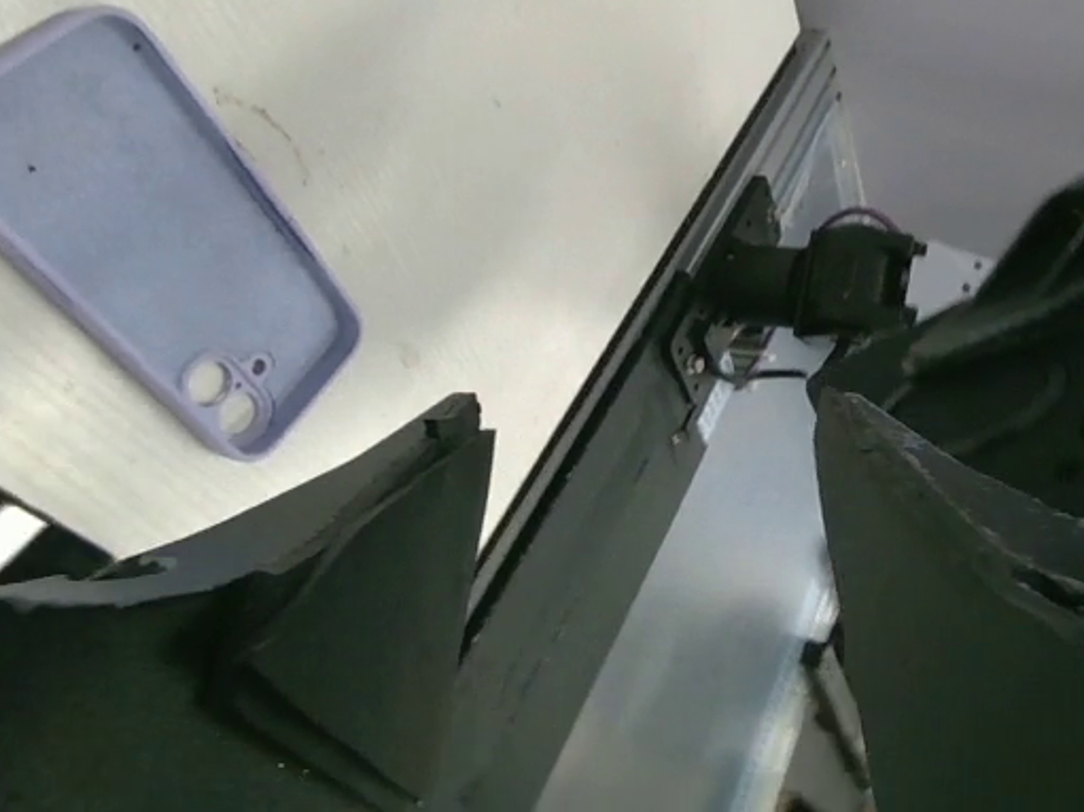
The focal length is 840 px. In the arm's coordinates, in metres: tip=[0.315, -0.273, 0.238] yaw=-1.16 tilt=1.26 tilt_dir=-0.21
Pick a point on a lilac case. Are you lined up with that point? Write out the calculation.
Lilac case: pixel (117, 196)
Going straight down, the gripper lands at: (73, 368)
Error right in the picture ≈ 0.011 m
Error up in the picture ≈ 0.054 m
Picture right, in the arm's axes = (cos(yaw), sin(yaw)) = (cos(-1.16), sin(-1.16)) = (0.399, -0.917)
Picture up, in the arm's axes = (-sin(yaw), cos(yaw)) = (0.917, 0.399)
Move = error right · picture right + error up · picture up = 0.011 · (0.399, -0.917) + 0.054 · (0.917, 0.399) = (0.054, 0.011) m
Target = tip + move = (0.315, -0.273) + (0.054, 0.011) = (0.369, -0.262) m
Distance to move = √(0.054² + 0.011²) = 0.055 m
Lined up (within 0.02 m)? 0.055 ≥ 0.02, so no
